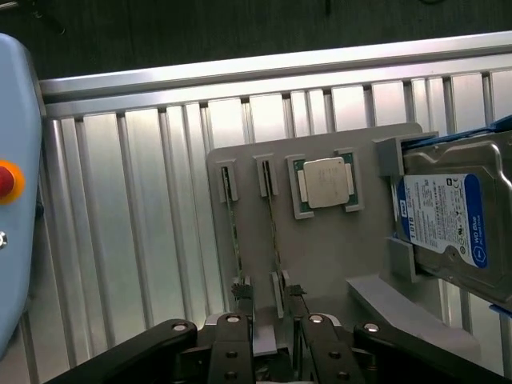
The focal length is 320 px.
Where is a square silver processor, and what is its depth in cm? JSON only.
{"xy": [324, 174], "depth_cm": 28.6}
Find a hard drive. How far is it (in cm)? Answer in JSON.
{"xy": [452, 196], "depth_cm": 20.9}
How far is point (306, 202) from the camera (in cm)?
29.0
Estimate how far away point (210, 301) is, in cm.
31.0
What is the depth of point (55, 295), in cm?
30.4
